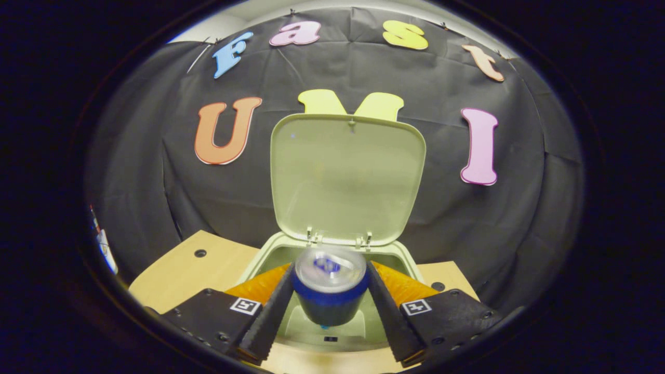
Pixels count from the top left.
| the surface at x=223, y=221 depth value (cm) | 58 |
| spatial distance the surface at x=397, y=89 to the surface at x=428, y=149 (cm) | 25 |
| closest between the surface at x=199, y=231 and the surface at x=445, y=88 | surface at x=445, y=88 |
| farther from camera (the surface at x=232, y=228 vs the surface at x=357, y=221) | surface at x=232, y=228 |
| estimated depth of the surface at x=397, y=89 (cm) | 41 |
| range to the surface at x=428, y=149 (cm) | 44 |
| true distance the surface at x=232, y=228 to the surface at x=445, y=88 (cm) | 103 |
